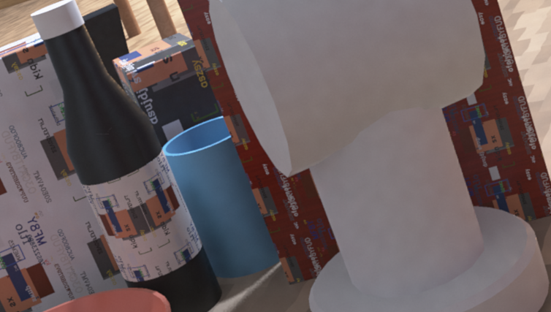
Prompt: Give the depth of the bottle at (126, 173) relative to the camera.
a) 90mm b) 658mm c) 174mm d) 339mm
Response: b)

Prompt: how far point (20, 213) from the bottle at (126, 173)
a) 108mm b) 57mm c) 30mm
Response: a)

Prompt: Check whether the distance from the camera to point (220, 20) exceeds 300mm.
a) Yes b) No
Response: a)

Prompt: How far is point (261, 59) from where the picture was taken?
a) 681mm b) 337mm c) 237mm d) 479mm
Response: d)

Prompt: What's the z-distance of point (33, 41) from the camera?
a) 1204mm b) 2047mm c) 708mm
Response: c)

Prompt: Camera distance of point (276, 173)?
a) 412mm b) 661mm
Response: b)

